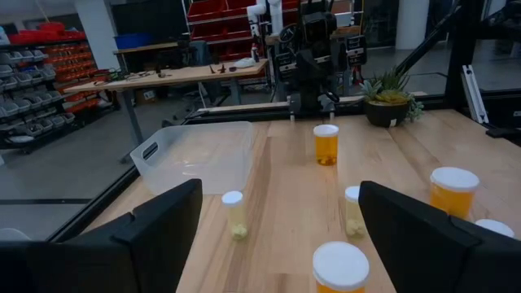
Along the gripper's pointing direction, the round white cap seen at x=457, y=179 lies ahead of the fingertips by 173 mm.
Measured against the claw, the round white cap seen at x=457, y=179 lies right.
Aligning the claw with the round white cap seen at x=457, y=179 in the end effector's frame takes 212 mm to the right and 79 mm down.
